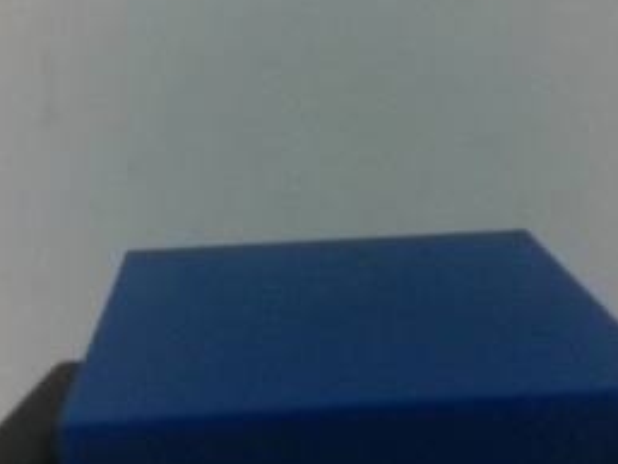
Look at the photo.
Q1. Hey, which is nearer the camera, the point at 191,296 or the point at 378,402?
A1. The point at 378,402

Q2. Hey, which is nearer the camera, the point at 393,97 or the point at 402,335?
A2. The point at 402,335

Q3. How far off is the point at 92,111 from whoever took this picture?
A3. 235 mm

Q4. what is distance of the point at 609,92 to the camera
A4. 245 mm

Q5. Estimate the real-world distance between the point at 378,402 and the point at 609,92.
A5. 168 mm

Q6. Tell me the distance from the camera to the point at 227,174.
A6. 240 mm

